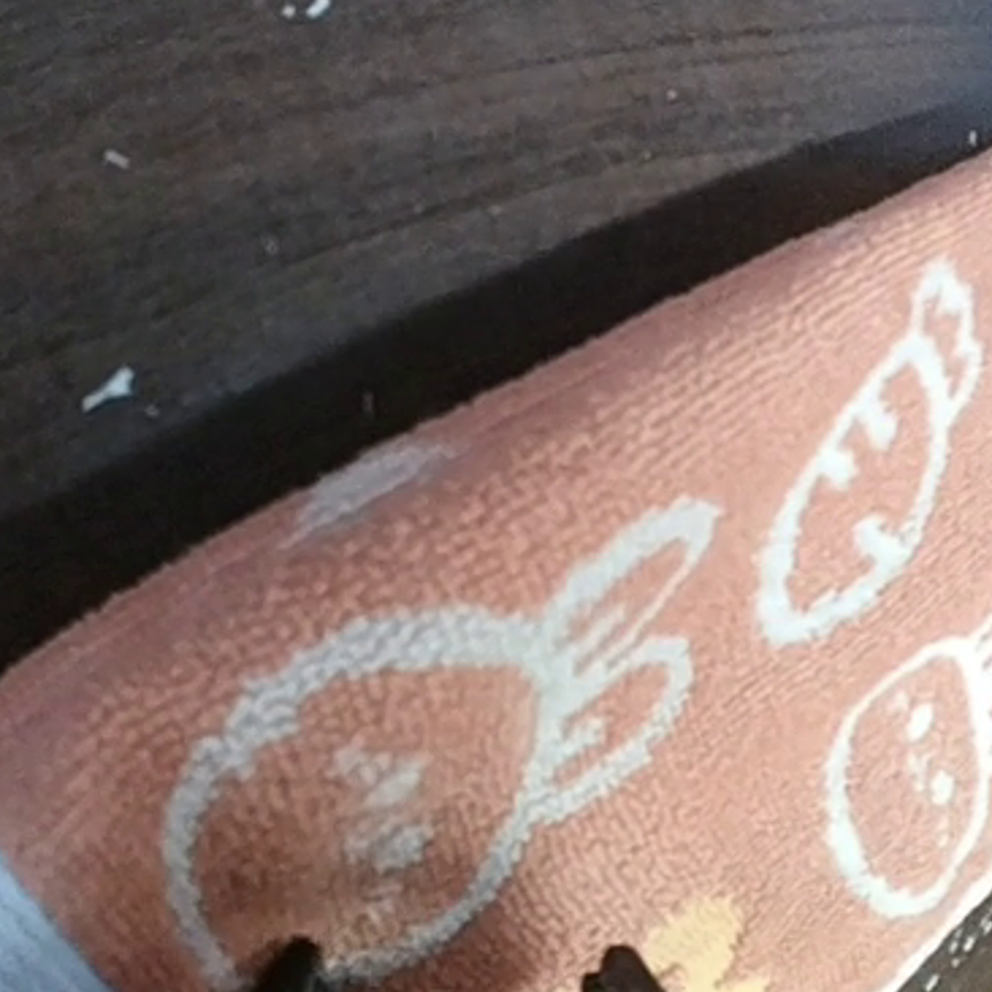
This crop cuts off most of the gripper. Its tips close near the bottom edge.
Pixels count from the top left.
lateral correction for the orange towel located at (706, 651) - right
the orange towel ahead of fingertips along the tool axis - 1.1 in
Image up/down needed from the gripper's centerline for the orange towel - up
